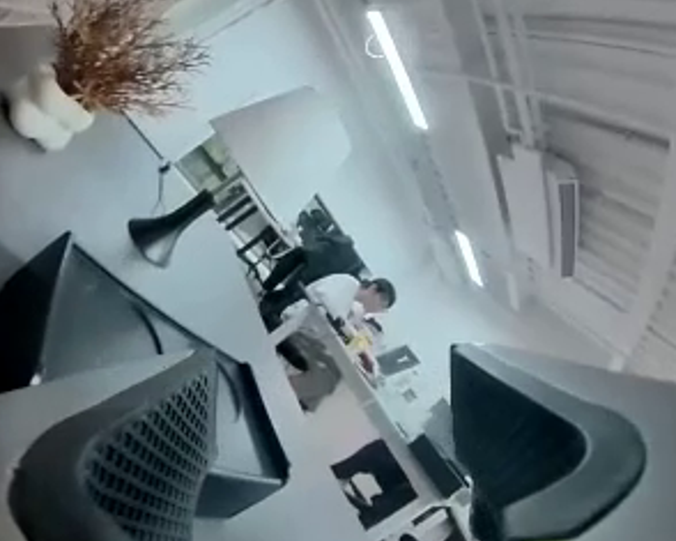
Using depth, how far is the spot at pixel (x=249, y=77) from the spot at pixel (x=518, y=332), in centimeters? 478.3 cm
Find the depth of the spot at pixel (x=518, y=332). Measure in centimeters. 470.7 cm
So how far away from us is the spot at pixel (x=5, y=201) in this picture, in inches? 10.2 in
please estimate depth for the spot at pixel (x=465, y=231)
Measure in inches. 188.7 in
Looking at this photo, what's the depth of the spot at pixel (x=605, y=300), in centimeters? 340.4 cm
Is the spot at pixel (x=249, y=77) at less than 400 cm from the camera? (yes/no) yes
